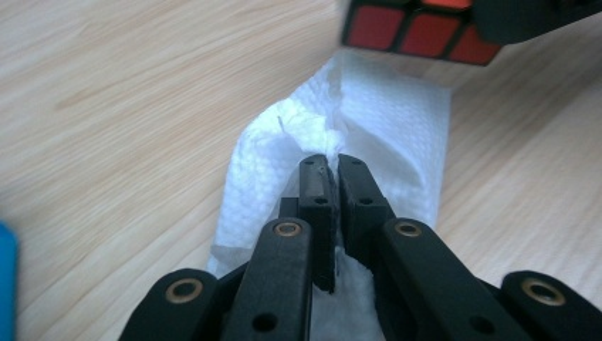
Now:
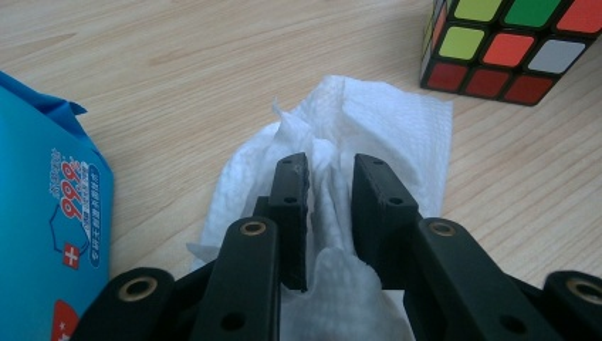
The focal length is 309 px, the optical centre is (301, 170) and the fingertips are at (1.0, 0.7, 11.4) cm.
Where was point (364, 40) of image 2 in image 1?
[277, 52]
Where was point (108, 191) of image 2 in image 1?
[9, 258]
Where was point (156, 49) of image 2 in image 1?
[63, 90]
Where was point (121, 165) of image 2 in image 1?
[29, 224]
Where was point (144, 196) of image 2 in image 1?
[53, 256]
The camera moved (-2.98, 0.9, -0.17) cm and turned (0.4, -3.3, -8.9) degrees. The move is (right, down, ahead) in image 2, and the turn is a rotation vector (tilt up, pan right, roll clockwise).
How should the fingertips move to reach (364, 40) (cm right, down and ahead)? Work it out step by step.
Same point in image 1: (277, 52)
Lens distortion: small
With the camera's turn undone = (277, 52) rotated by (-0.4, 3.3, 8.9) degrees = (313, 54)
Disparity in x = 313 − 364 = -51 px
Pixels from centre = 313 − 301 = 12 px
Depth = (focal length × move right − pixels from centre × move ahead) ÷ disparity = (309 × (-2.98) − 12 × (-0.17)) ÷ (-51) = (-920.82 − (-2.04)) ÷ (-51) = -918.78 ÷ (-51) = 18.0 cm
Right of the camera = (x − centre x) × depth ÷ focal length = (364 − 301) × 18.0 ÷ 309 = 3.7 cm
Down from the camera = (y − centre y) × depth ÷ focal length = (40 − 170) × 18.0 ÷ 309 = -7.6 cm
Offset = (right, down, depth) − fingertips = (3.7, -7.6, 18.0) − (1.0, 0.7, 11.4) = (2.7, -8.3, 6.6) cm
Is that point where the fingertips would close? no
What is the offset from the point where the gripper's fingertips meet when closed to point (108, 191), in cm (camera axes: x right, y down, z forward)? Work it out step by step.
Same point in image 1: (9, 258)
Lens distortion: small
With the camera's turn undone = (9, 258) rotated by (-0.4, 3.3, 8.9) degrees = (31, 213)
Disparity in x = 31 − 108 = -77 px
Pixels from centre = 31 − 301 = -270 px
Depth = (focal length × move right − pixels from centre × move ahead) ÷ disparity = (309 × (-2.98) − (-270) × (-0.17)) ÷ (-77) = (-920.82 − 45.9) ÷ (-77) = -966.72 ÷ (-77) = 12.6 cm
Right of the camera = (x − centre x) × depth ÷ focal length = (108 − 301) × 12.6 ÷ 309 = -7.9 cm
Down from the camera = (y − centre y) × depth ÷ focal length = (191 − 170) × 12.6 ÷ 309 = 0.9 cm
Offset = (right, down, depth) − fingertips = (-7.9, 0.9, 12.6) − (1.0, 0.7, 11.4) = (-8.9, 0.2, 1.2) cm
Is that point where the fingertips would close? no
